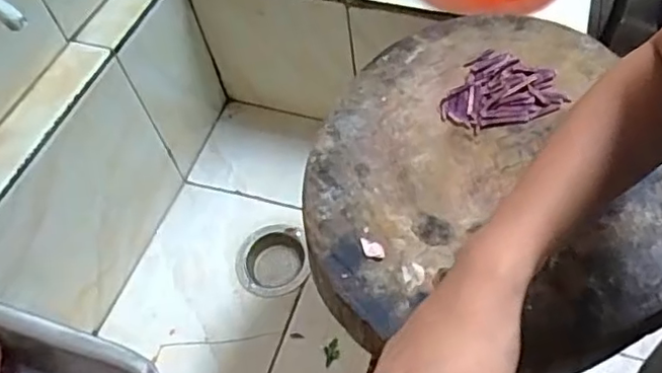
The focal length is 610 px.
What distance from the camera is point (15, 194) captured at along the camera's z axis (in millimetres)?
663

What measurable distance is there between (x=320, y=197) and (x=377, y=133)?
0.277ft

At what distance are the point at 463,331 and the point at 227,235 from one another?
0.65 m

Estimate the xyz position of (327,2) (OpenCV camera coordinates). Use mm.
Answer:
(-4, -236, 769)

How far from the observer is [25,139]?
66.6 cm

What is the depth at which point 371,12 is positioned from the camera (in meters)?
0.76

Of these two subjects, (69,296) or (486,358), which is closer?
(486,358)

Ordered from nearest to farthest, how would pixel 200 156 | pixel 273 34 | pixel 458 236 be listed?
pixel 458 236 < pixel 273 34 < pixel 200 156

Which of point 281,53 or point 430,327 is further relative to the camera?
point 281,53

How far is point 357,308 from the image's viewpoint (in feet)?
1.57

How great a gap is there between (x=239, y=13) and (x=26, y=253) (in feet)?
1.29

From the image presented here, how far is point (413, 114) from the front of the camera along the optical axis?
1.900 feet

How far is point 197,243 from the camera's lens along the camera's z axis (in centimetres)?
92.0

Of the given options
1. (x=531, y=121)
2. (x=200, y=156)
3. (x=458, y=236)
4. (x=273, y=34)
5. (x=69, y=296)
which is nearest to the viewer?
(x=458, y=236)

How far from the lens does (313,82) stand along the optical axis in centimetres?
91.3

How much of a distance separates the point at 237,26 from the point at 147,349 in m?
0.44

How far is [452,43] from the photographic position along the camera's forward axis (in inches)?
24.28

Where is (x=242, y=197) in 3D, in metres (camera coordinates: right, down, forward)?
(-0.130, 0.013, 0.947)

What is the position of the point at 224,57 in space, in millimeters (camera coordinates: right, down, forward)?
(-161, -199, 940)

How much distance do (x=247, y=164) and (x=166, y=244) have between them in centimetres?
16.4

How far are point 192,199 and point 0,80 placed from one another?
338 millimetres

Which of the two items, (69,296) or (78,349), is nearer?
(78,349)

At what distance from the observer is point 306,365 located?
80.7cm
